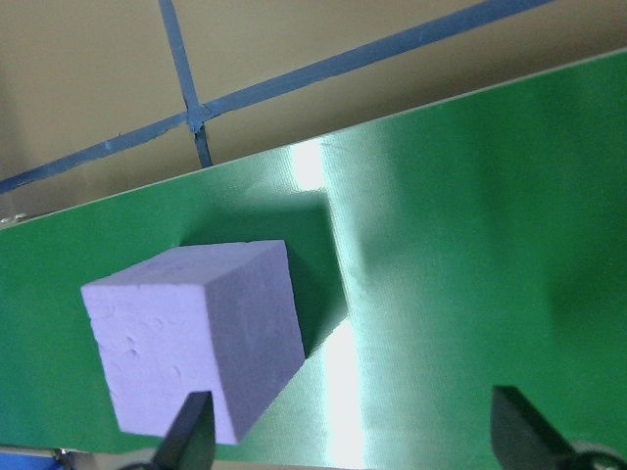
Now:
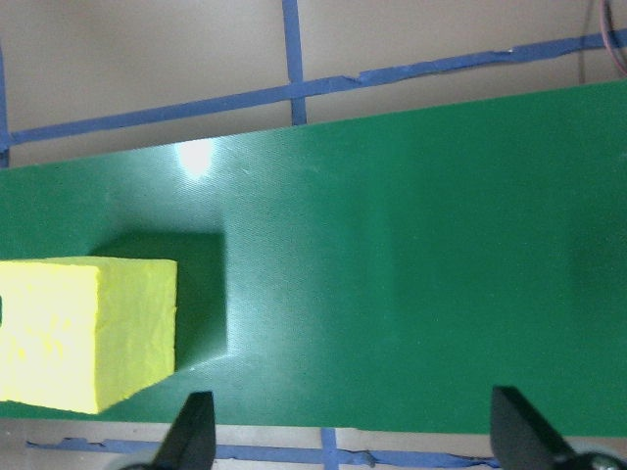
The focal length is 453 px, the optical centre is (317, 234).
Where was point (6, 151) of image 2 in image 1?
[202, 128]
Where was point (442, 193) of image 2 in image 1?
out of view
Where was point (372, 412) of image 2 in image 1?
out of view
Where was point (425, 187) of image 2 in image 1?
out of view
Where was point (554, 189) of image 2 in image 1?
out of view
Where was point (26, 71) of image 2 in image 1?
[208, 17]
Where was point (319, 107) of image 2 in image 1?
out of view
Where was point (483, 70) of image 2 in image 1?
out of view
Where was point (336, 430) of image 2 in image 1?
out of view
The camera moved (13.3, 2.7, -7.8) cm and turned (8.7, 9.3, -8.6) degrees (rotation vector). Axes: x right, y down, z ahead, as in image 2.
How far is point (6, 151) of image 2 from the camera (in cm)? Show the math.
Match in image 1: (202, 128)
Lens distortion: small
Corrected for the turn = (202, 128) rotated by (-8.7, -9.3, 8.6) degrees = (137, 173)
Shift in x = 137 - 6 = 131 px
Pixels from centre = 137 - 317 = -180 px
Depth = (focal length * move right - pixels from centre * move ahead) / shift = (453 * 13.3 - (-180) * (-7.8)) / 131 = (6024.9 - 1404) / 131 = 4620.9 / 131 = 35.3 cm
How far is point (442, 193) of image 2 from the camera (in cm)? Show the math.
Match in image 1: out of view, so can't triangulate
Estimated depth: about 20.8 cm
